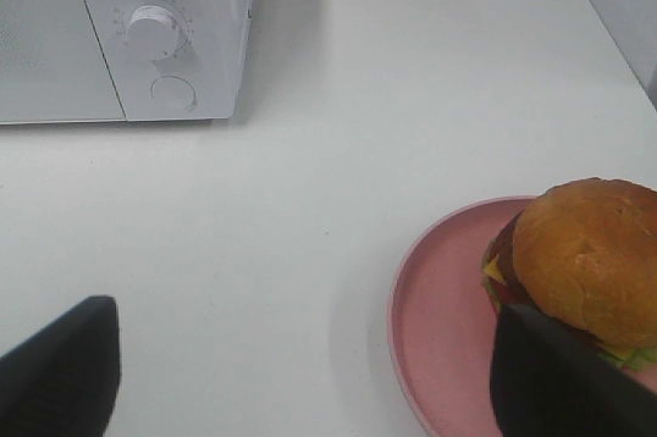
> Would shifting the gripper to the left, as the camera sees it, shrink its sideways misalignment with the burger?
no
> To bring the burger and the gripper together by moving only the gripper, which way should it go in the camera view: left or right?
right
